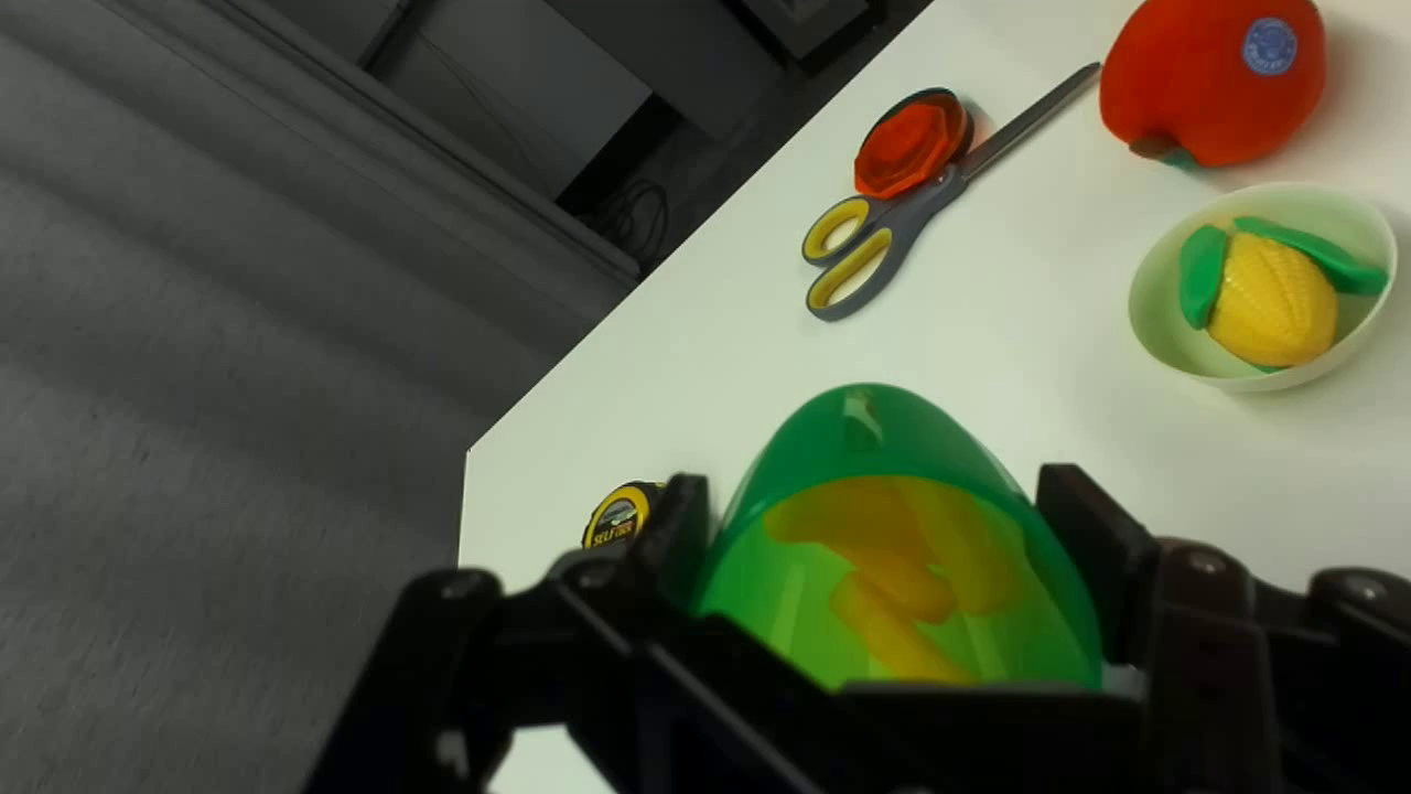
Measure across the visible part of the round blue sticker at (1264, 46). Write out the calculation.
Physical size: about 2.1 cm
Endpoints: (1241, 46), (1298, 46)
Apparent size = 1298 - 1241 = 57 px
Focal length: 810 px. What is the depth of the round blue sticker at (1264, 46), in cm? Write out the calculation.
Depth = focal length * physical size / apparent size = 810 * 2.1 / 57 = 29.8 cm
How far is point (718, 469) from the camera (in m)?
0.51
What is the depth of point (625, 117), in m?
2.89
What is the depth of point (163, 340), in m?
1.20
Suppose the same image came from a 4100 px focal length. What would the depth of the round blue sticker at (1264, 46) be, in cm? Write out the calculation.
Depth = focal length * physical size / apparent size = 4100 * 2.1 / 57 = 151.1 cm
